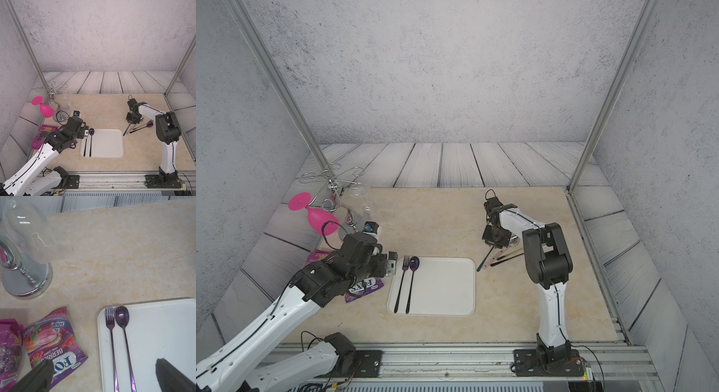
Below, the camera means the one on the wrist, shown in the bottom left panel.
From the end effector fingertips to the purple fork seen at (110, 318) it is 0.20 m.
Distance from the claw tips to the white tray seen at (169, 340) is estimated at 0.26 m.
